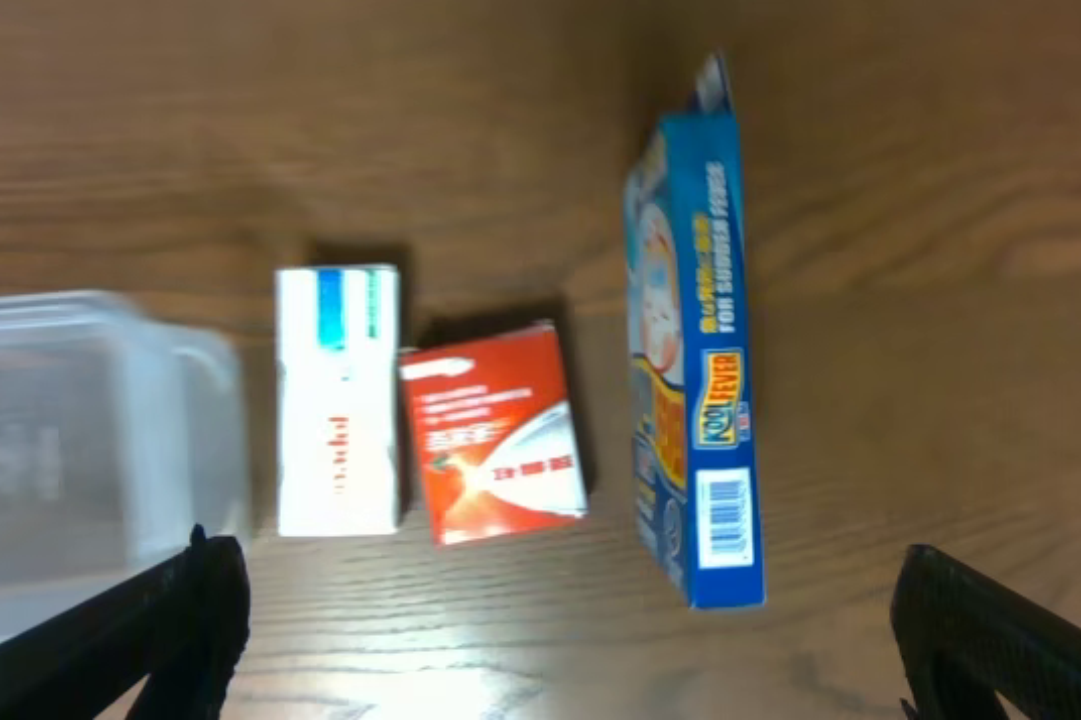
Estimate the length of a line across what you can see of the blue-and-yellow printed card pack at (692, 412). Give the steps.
Real size ≈ 17.1 cm
Edge pixels: (675, 114), (704, 607)
Size in pixels = sqrt((704 - 675)^2 + (607 - 114)^2) = 494 px
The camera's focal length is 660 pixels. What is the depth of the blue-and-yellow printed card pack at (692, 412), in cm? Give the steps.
Distance = focal length * real size / size in pixels = 660 * 17.1 / 494 = 22.8 cm
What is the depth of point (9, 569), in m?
0.311
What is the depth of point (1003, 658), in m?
0.070
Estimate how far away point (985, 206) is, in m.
0.334
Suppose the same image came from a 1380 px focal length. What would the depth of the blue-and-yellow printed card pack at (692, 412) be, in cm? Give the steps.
Distance = focal length * real size / size in pixels = 1380 * 17.1 / 494 = 47.8 cm
